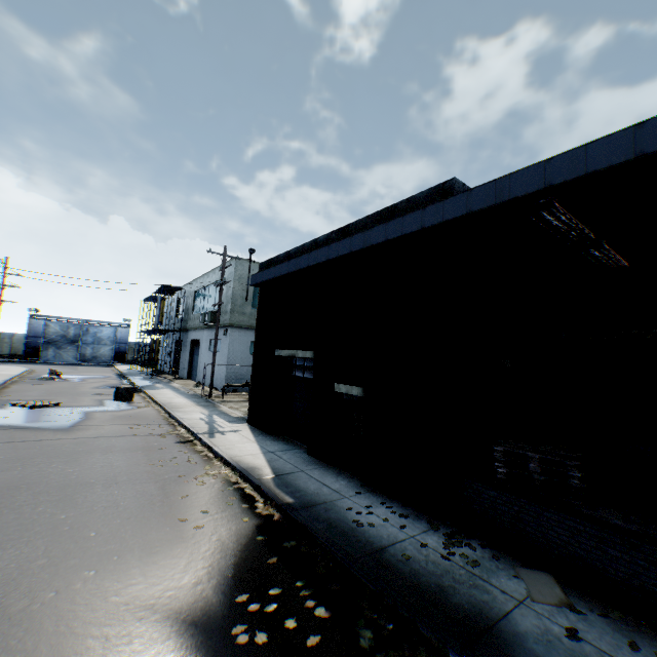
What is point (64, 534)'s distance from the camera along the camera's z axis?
5.58 m

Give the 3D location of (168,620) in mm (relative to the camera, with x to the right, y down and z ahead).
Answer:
(-1932, 3535, 3977)

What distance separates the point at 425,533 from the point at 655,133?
21.8 feet

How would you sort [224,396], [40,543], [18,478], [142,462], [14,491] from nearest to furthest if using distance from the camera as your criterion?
[40,543], [14,491], [18,478], [142,462], [224,396]

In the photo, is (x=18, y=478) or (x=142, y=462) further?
(x=142, y=462)

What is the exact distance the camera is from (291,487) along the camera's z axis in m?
7.77

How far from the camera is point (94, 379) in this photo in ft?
93.9

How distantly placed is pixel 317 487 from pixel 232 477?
2.34 meters

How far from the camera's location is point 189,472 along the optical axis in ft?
28.7

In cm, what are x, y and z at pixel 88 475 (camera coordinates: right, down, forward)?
(-589, 362, 807)

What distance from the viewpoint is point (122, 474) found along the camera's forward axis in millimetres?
8281

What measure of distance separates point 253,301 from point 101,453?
1647 centimetres

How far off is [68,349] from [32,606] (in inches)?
2081

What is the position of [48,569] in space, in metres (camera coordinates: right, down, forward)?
(-4.01, 3.45, 4.71)

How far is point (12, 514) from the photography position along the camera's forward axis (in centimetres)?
607

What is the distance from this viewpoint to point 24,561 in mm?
4848

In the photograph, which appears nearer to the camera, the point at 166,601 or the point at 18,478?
the point at 166,601

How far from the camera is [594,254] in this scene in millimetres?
6492

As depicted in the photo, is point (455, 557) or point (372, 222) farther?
point (372, 222)

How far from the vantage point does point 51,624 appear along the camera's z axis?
380 cm

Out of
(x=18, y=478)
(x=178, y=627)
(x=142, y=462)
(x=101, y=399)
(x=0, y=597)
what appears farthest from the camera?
(x=101, y=399)

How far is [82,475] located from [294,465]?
5.21m

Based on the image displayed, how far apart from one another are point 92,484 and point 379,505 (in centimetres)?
659
